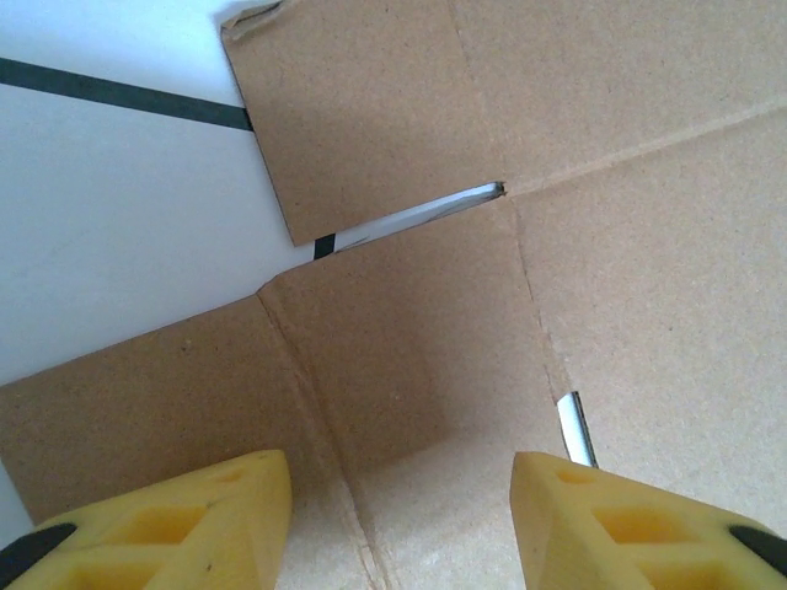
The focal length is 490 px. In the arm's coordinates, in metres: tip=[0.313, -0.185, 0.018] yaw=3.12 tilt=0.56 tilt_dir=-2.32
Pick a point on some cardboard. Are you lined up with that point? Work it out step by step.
Cardboard: pixel (389, 107)
Where the gripper would land: (381, 457)
Error right in the image ≈ 0.001 m
Error up in the image ≈ 0.072 m
Image right, in the arm's axes = (cos(yaw), sin(yaw)) = (cos(3.12), sin(3.12)) = (-1.000, 0.022)
Image up, in the arm's axes = (-sin(yaw), cos(yaw)) = (-0.022, -1.000)
Move = error right × image right + error up × image up = 0.001 × (-1.000, 0.022) + 0.072 × (-0.022, -1.000) = (-0.003, -0.072) m
New position = tip + move = (0.313, -0.185) + (-0.003, -0.072) = (0.310, -0.257) m
Length of the move = √((-0.003)² + (-0.072)²) = 0.072 m
Lined up (within 0.02 m)? 0.072 ≥ 0.02, so no
